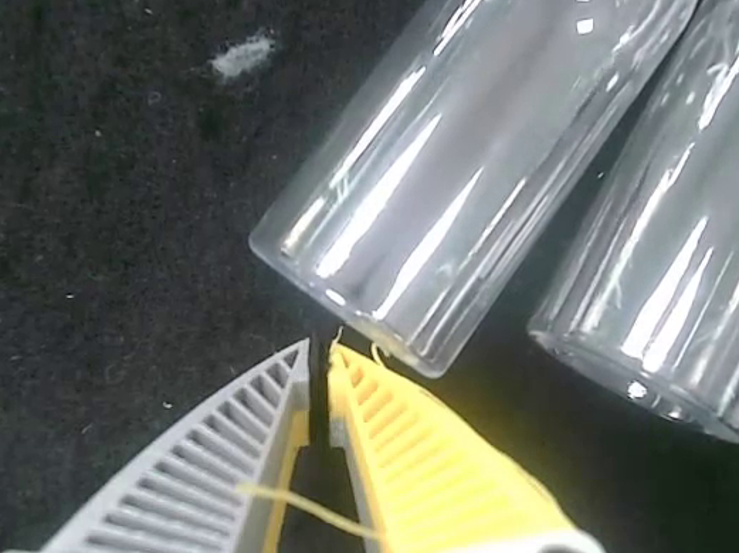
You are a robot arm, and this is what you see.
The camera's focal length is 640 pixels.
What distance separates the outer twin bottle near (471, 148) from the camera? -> Looks like 12.7 cm.
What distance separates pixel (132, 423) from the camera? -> Looks like 13.6 cm.
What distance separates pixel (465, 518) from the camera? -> Looks like 8.9 cm.
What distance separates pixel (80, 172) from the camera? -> Looks like 13.9 cm.
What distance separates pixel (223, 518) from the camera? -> Looks like 8.8 cm.
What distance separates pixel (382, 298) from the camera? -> Looks like 12.6 cm.
